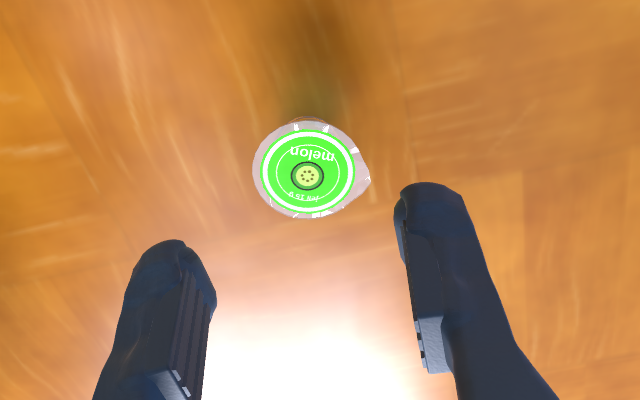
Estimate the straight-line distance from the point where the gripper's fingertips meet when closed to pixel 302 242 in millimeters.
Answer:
75

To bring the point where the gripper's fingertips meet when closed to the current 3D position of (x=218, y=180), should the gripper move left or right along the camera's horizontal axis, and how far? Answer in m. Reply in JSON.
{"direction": "left", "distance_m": 0.033}

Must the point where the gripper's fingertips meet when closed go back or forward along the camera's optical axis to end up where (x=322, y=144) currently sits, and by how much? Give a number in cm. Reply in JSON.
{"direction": "forward", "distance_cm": 2.2}

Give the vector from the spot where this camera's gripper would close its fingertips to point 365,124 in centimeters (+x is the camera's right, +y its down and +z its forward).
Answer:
(2.1, -4.0, 4.9)

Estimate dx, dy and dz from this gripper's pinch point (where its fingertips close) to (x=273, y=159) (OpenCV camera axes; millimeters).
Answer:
(-9, -25, 25)

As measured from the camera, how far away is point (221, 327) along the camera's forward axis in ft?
0.72

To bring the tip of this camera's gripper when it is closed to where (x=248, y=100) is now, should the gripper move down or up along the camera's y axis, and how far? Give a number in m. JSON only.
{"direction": "up", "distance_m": 0.047}

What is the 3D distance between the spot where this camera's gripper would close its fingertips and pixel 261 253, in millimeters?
80

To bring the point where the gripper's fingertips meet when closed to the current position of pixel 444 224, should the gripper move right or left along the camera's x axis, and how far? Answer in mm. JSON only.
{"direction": "right", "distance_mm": 31}

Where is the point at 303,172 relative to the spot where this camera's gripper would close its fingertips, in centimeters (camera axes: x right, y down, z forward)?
(0.0, -2.1, 2.7)

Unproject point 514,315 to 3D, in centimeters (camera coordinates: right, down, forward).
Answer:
(8.9, 5.3, 22.1)

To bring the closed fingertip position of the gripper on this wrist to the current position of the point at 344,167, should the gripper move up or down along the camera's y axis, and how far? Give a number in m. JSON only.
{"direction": "up", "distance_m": 0.023}

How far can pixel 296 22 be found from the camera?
0.15m

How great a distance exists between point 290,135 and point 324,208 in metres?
0.03

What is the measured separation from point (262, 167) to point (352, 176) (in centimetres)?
2.8

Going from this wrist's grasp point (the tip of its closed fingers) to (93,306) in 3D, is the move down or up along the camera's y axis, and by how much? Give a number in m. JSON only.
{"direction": "down", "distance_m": 0.034}

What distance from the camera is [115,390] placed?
0.287ft

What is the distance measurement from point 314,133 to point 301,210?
2.7 cm

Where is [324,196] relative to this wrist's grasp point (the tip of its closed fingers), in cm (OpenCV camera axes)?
(0.6, -1.4, 3.2)

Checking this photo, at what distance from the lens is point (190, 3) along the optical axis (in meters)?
0.15
